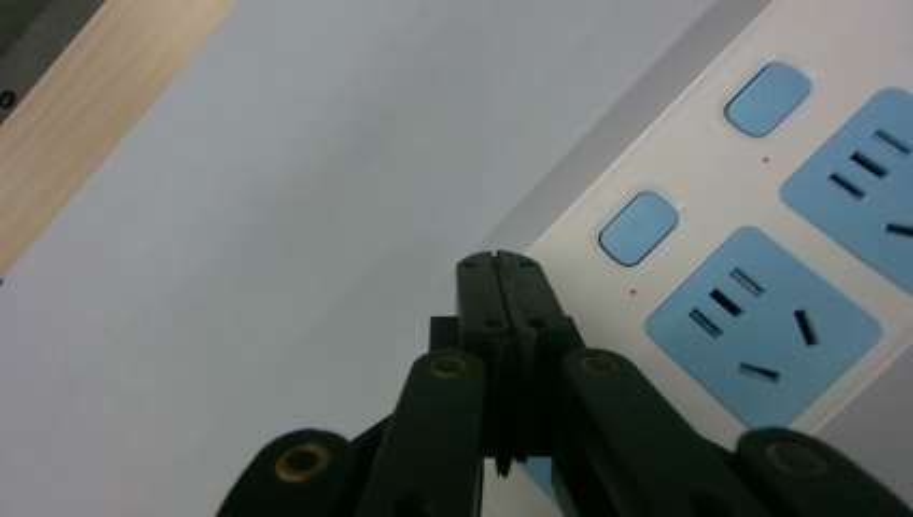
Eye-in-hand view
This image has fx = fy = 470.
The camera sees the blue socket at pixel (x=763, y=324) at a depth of 10 centimeters.
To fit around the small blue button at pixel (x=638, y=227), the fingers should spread 1 centimeter.
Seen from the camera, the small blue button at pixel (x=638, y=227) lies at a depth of 11 centimeters.
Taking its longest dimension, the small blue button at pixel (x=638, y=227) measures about 2 centimeters.
